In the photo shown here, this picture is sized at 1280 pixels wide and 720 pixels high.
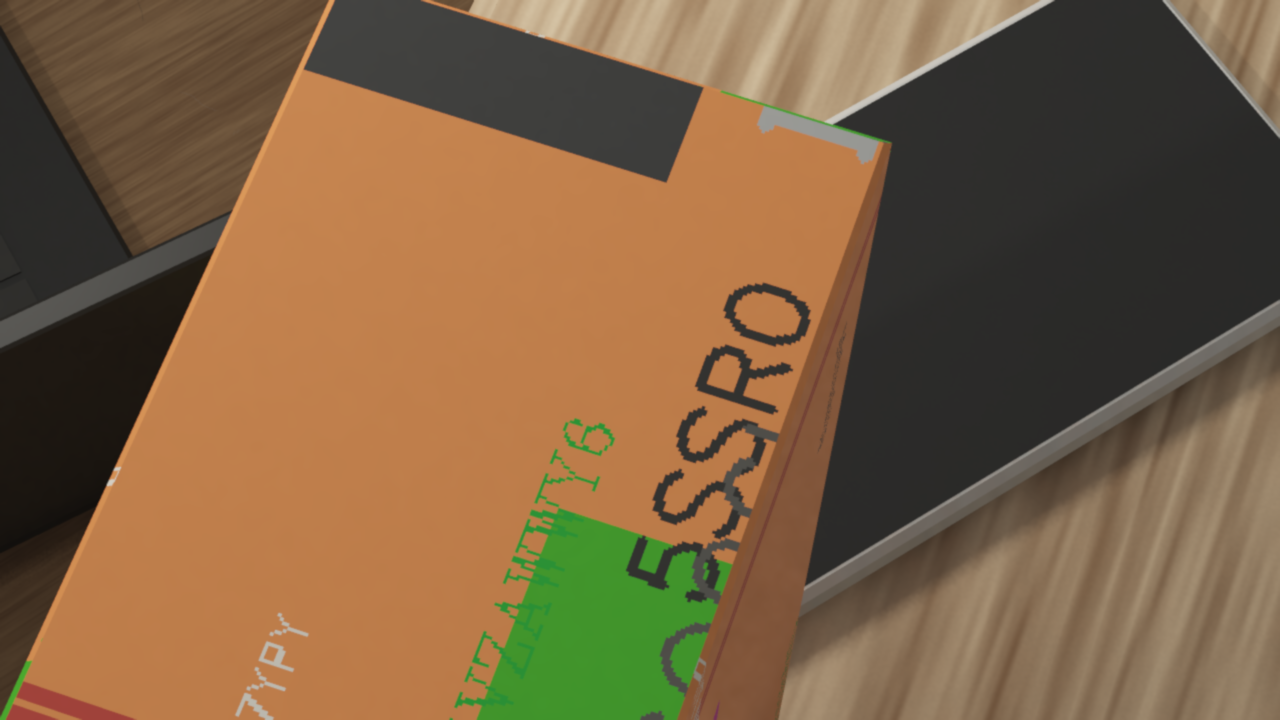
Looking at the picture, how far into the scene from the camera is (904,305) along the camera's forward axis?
0.575m

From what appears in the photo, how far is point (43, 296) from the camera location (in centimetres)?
104.4

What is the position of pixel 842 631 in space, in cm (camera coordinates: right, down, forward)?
(3.3, 4.5, 55.6)

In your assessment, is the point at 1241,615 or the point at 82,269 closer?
the point at 1241,615

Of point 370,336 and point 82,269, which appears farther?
point 82,269

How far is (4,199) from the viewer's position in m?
1.059

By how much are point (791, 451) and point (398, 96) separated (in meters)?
0.059

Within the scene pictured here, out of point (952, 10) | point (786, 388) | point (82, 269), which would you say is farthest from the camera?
point (82, 269)

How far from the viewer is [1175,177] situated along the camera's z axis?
588mm

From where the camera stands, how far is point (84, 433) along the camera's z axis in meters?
0.935

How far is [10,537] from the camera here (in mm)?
1005

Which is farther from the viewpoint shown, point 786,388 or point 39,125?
point 39,125

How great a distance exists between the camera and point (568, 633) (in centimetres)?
35.0

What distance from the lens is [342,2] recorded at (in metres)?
0.384

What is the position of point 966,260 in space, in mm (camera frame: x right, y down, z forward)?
(56, -17, 579)

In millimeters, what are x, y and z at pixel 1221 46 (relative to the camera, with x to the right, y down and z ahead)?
(105, -57, 610)

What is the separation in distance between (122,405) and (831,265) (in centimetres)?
58.1

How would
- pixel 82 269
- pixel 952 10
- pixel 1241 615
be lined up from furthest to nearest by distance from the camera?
1. pixel 82 269
2. pixel 952 10
3. pixel 1241 615

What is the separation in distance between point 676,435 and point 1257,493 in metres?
0.233

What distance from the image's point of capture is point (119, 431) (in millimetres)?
953

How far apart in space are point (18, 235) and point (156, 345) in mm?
183

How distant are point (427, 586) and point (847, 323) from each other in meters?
0.074

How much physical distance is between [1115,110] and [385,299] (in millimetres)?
255
